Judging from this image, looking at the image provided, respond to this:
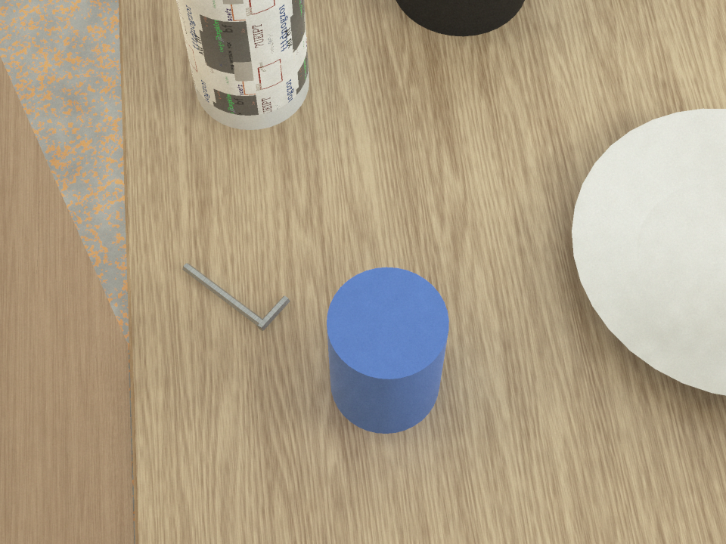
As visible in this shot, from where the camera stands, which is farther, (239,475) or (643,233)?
(643,233)

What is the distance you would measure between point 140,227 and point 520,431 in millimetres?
235

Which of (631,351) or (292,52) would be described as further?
(292,52)

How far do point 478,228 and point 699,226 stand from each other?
12.1cm

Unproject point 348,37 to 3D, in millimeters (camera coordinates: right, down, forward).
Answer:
(-9, -141, 726)

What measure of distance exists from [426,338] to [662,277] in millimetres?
164

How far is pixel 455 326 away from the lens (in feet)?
2.11

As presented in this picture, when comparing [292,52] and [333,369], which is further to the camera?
[292,52]

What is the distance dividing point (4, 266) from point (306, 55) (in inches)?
12.75

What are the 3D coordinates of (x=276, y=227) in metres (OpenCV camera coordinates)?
(-0.048, -0.024, 0.668)

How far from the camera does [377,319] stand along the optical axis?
0.56 meters

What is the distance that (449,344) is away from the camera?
63.7 cm

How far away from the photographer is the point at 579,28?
729 mm

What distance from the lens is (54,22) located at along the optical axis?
1658 mm

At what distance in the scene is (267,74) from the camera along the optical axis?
0.65 metres

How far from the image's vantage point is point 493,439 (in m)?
0.61

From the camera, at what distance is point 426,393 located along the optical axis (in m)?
0.58

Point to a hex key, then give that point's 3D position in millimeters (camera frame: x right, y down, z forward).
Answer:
[235,302], at (-68, 16, 643)
